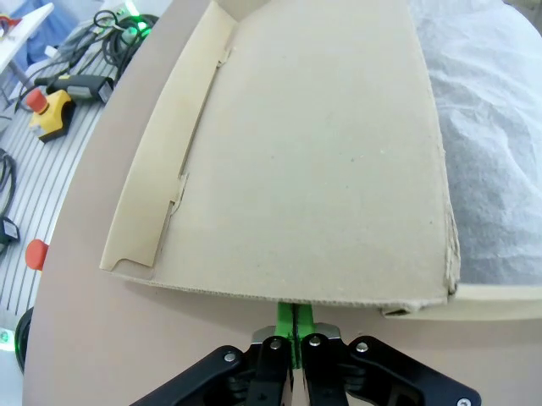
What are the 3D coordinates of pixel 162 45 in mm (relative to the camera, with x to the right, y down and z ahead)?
(-148, -228, 360)

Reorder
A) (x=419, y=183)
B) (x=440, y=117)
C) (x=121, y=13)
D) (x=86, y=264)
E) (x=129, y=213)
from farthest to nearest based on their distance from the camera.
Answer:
(x=121, y=13)
(x=86, y=264)
(x=129, y=213)
(x=440, y=117)
(x=419, y=183)

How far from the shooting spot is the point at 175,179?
26.0 cm

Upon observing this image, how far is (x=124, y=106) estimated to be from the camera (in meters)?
0.323

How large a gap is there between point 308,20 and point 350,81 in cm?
9.9

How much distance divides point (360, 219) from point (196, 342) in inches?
6.40

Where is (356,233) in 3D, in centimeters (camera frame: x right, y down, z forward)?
(3.3, 0.9, 11.5)

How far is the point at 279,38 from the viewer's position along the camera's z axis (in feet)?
0.736

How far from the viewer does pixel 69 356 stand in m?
0.217

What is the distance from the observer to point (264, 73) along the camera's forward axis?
0.216 meters

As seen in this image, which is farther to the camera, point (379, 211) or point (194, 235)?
point (194, 235)

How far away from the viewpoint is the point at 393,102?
126 millimetres

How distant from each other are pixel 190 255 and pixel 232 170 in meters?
0.062

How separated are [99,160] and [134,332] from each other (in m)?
0.188

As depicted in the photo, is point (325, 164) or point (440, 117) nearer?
point (325, 164)

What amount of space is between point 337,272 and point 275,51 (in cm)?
18.5

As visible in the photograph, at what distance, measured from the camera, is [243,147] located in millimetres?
195

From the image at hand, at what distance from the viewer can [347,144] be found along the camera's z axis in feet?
0.443

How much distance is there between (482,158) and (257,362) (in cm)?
16.3

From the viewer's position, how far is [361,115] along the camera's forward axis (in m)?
0.135

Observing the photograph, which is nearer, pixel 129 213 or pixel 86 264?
pixel 129 213

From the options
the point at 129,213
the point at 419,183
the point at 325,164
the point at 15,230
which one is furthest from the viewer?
the point at 15,230

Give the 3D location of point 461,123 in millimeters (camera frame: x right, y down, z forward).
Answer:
(122, -56, 164)
